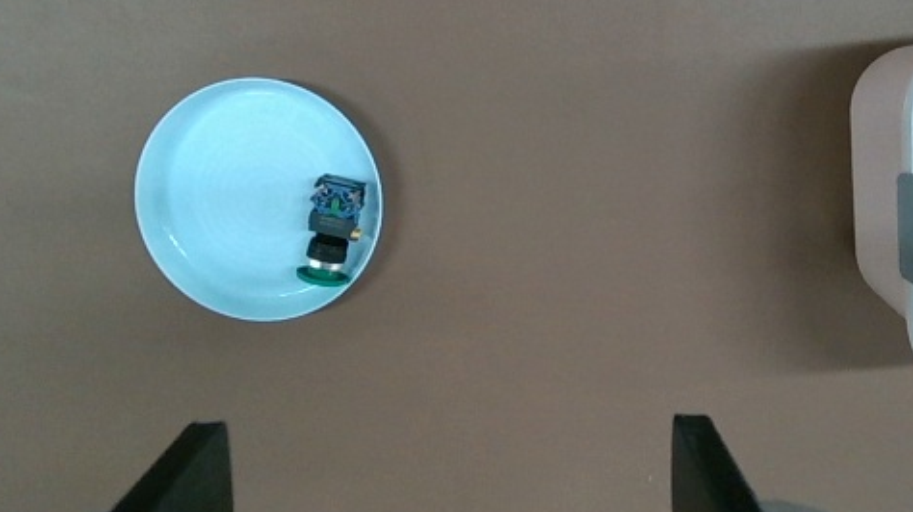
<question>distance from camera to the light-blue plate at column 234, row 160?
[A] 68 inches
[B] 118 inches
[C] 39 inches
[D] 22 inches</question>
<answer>[D] 22 inches</answer>
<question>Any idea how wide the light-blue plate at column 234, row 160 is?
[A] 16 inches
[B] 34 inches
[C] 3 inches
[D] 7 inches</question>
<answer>[D] 7 inches</answer>
